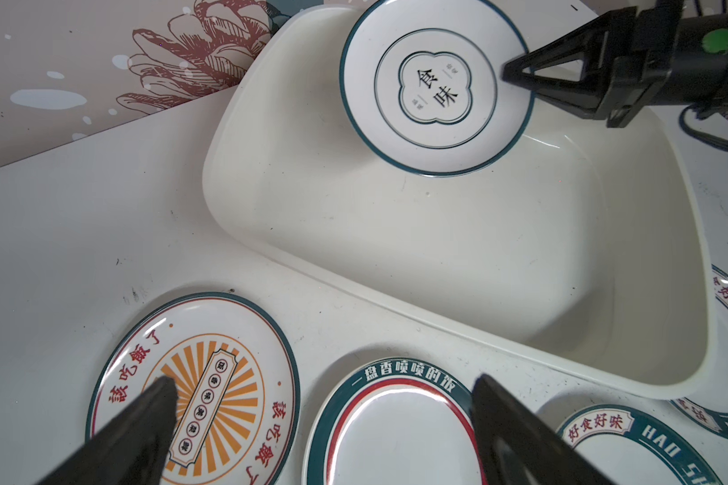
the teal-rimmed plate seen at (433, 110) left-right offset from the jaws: Right 109 millimeters
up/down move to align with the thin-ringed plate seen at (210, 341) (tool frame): Down 148 millimeters
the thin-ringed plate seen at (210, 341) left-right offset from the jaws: Left 108 millimeters
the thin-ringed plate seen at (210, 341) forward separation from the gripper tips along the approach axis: 155 millimeters
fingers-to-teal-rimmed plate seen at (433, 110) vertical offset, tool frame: Up 43 millimeters
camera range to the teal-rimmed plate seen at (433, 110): 289 millimeters
